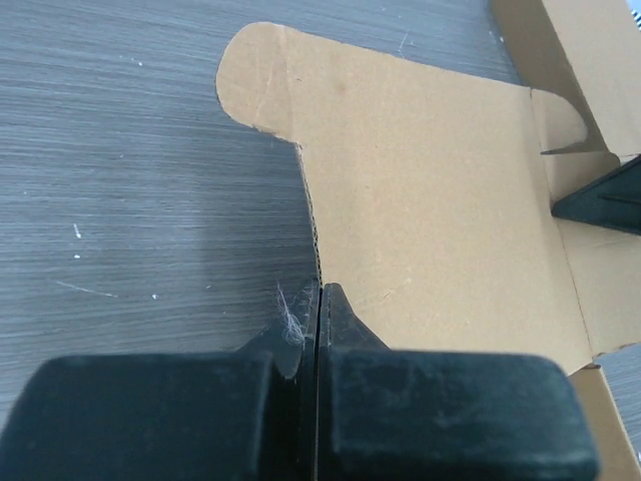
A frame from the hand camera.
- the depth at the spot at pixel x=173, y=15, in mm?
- 332 mm
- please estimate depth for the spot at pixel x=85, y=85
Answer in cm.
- 28.8 cm
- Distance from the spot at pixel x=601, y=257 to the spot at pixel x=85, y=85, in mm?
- 425 mm
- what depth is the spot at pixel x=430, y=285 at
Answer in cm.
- 23.4 cm
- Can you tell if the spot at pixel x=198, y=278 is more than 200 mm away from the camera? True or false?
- true
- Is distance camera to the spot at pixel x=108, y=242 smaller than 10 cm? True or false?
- false
